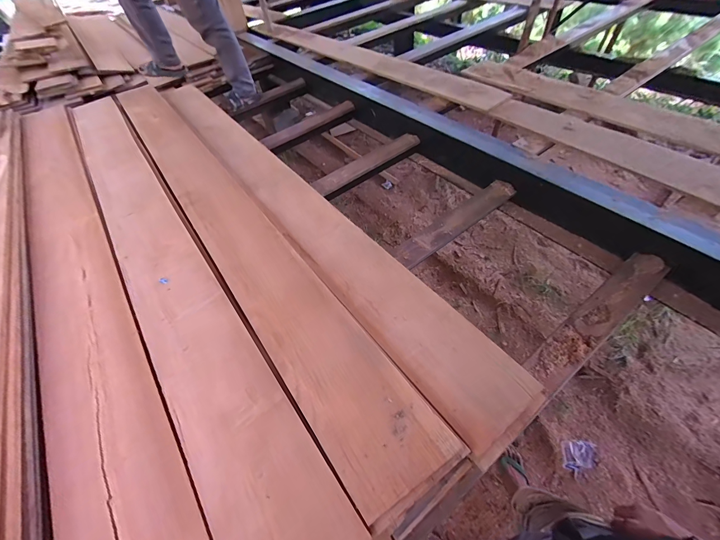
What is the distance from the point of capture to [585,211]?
1.009 metres

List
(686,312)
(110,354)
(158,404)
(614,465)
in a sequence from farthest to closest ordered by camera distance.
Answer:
(614,465) → (686,312) → (110,354) → (158,404)

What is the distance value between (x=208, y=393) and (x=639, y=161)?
1361 millimetres

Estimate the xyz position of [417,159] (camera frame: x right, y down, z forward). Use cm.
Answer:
(27.5, -52.9, 149.4)

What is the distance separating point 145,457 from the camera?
54.4 centimetres

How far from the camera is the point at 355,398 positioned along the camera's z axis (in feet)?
1.897

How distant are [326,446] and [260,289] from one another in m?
0.389

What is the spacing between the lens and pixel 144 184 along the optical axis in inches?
44.22

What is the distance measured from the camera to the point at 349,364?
2.025 ft

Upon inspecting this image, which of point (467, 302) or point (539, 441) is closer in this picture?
point (539, 441)

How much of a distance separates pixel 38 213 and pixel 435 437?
1387mm

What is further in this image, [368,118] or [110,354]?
[368,118]

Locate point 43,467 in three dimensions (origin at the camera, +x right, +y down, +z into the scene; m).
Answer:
(-0.561, 0.351, 0.553)

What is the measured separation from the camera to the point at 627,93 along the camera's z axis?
1304 millimetres

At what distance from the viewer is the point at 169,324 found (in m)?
0.717

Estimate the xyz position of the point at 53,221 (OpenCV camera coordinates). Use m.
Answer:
(-0.988, -0.158, 1.006)

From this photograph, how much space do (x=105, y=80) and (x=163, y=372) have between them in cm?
242.3

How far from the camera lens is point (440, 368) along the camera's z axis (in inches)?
25.02

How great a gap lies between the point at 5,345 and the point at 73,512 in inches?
16.20

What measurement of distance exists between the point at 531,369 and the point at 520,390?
0.193 metres

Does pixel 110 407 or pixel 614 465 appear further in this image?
pixel 614 465

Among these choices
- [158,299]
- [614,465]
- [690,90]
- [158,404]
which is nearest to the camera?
[158,404]

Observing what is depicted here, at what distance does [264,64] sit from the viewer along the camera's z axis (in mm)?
2404
